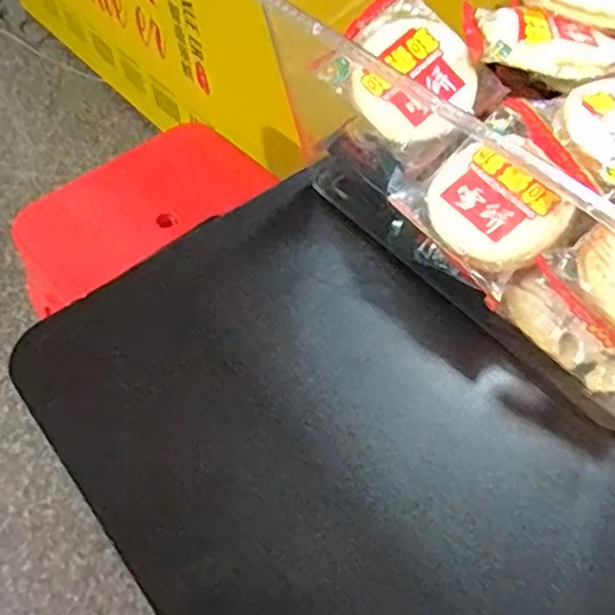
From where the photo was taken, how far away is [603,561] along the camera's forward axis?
301 millimetres

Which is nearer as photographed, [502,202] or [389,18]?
[502,202]

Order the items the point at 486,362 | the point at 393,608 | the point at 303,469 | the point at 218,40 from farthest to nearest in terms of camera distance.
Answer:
the point at 218,40, the point at 486,362, the point at 303,469, the point at 393,608

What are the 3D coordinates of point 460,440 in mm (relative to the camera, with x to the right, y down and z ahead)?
(78, 68, 344)

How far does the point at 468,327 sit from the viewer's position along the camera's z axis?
395 millimetres

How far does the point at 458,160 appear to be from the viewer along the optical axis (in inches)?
14.89

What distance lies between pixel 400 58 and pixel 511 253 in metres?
0.143

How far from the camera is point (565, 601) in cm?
29.1

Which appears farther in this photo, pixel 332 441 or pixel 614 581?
pixel 332 441

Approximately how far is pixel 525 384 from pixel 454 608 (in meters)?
0.128

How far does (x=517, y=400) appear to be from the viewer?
0.361 meters

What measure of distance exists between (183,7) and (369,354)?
0.835 meters

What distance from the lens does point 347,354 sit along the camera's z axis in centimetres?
37.7

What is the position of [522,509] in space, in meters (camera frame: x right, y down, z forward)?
(0.101, 0.095, 0.319)

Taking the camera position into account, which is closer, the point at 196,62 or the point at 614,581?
the point at 614,581

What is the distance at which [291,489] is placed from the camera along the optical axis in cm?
33.3

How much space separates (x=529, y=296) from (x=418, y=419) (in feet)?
0.289

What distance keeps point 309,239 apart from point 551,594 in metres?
0.240

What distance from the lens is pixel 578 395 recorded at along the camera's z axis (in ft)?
1.156

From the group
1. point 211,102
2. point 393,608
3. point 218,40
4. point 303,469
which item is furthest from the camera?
point 211,102

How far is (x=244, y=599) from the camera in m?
0.305

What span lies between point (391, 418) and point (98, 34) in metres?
1.524

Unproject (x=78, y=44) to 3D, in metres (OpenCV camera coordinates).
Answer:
(-0.600, -0.690, 1.762)
